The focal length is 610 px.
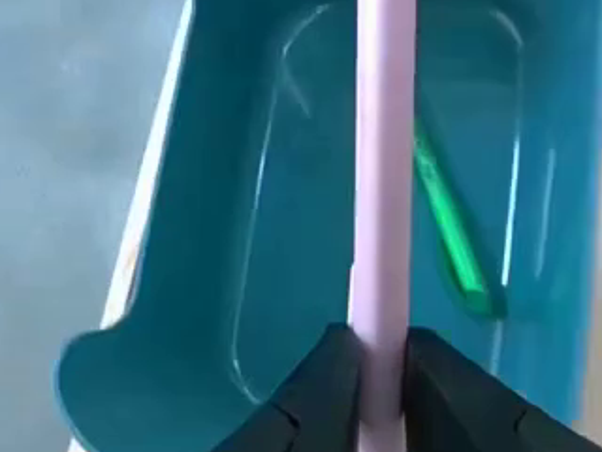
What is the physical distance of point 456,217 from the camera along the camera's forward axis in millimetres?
304

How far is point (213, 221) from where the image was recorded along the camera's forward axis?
315 mm

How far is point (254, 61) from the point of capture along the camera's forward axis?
33.6 centimetres

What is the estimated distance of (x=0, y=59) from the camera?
1.653 meters

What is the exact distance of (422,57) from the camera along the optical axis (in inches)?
13.02

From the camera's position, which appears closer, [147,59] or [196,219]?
[196,219]

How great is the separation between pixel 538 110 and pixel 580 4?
0.218ft

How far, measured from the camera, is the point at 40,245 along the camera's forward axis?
4.889 ft

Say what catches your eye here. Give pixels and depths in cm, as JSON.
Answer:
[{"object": "pink pen", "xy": [386, 134], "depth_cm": 9.9}]

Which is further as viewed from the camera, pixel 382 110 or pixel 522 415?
pixel 382 110

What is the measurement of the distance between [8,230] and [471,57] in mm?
1453

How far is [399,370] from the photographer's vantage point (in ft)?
0.338

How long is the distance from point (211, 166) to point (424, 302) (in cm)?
12.8

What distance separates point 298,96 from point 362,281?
24.3 centimetres

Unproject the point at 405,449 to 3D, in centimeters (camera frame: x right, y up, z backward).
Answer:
(1.9, -4.0, -10.7)

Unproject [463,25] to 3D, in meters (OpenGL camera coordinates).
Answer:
(0.088, 0.108, -0.328)

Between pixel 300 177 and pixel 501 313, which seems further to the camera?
pixel 300 177

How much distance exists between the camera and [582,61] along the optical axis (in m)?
0.231
